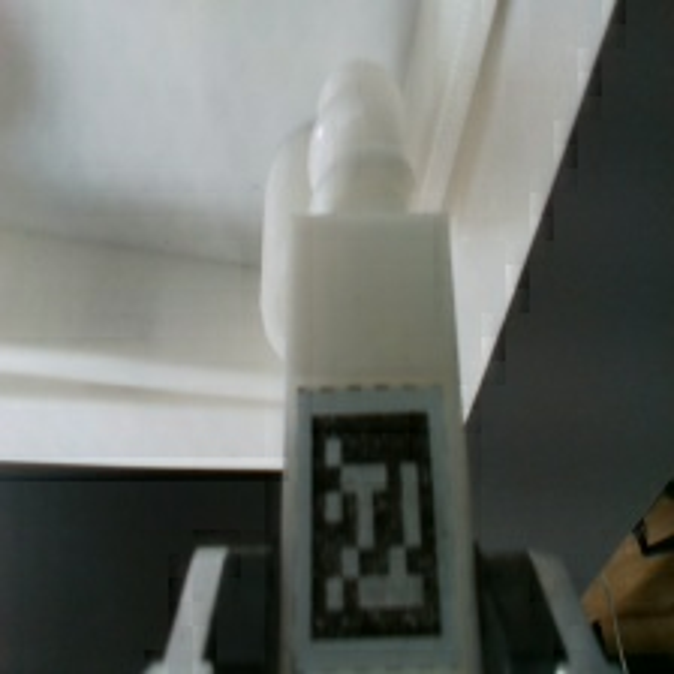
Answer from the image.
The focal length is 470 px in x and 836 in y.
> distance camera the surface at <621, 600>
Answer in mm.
2015 millimetres
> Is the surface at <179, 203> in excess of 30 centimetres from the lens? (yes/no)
No
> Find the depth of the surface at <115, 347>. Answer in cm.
13 centimetres
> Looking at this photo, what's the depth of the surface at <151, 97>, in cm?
13 centimetres
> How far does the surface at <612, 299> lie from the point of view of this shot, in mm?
181 millimetres
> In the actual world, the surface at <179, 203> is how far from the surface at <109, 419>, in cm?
4 centimetres
